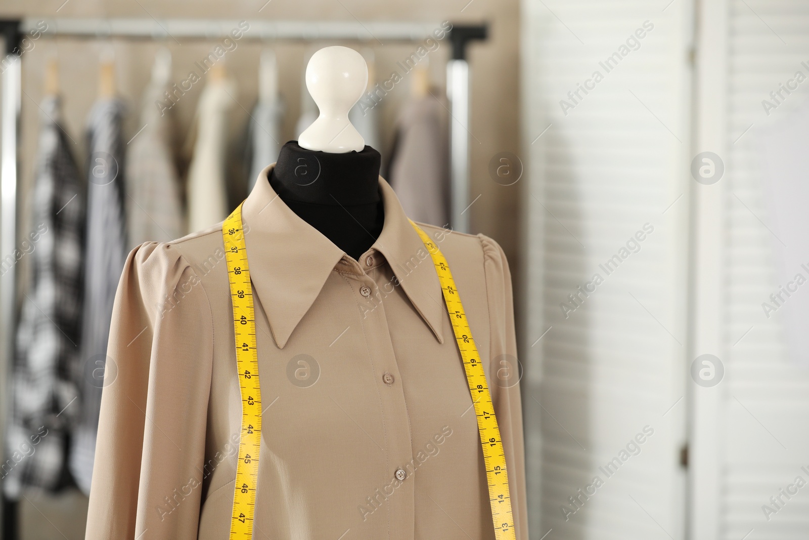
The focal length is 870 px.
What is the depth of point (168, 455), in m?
0.757
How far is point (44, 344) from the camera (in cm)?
145.8
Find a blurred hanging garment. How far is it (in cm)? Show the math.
Position in the image: (99, 275)
Edge pixels: (87, 492), (113, 97)
Size in the image = √((113 − 87)² + (492 − 97)²) = 396 px
Actual size ≈ 67.2 cm
Distance from the camera = focal length × actual size ÷ size in the image = 870 × 67.2 ÷ 396 = 147.6 cm
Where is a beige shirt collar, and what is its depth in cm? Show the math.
Position in the image: (316, 256)
Edge pixels: (246, 246), (438, 277)
Size in the image = √((438 − 246)² + (277 − 246)²) = 194 px
Actual size ≈ 18.1 cm
Distance from the camera = focal length × actual size ÷ size in the image = 870 × 18.1 ÷ 194 = 81.2 cm
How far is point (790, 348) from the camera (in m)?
1.302
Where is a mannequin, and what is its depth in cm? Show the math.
Position in the image: (334, 158)
Edge pixels: (329, 48), (341, 248)
Size in the image = √((341 − 329)² + (248 − 48)²) = 200 px
Actual size ≈ 19.1 cm
Distance from the camera = focal length × actual size ÷ size in the image = 870 × 19.1 ÷ 200 = 83.1 cm
